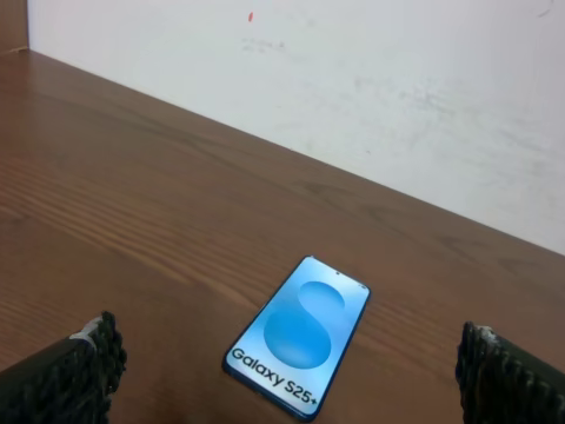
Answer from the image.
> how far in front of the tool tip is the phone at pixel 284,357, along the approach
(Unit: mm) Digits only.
135
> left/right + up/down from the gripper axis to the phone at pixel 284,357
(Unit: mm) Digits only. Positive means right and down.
[-7, 147]
